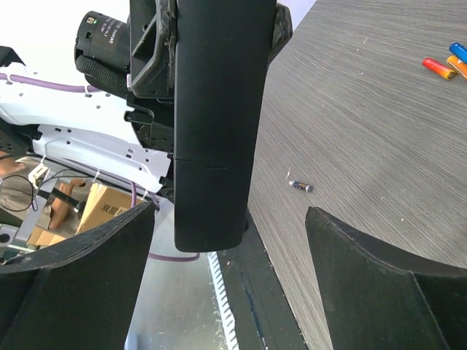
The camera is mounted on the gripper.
[request] How far does the arm still need to advance before the fingertips are even with the grey battery seen at (x=299, y=185)? Give it in millimeters. Tell me briefly.
[reply] About 178mm, forward only.
[request] Should the hand be moved left or right to match up with the grey battery seen at (x=299, y=185)? Tell me briefly.
[reply] Right, that's it.
[request] What's the spacing between the jaw tips and the red-orange battery seen at (x=445, y=72)? Give it in millimeters. Tell me briefly.
[reply] My estimate: 316mm.
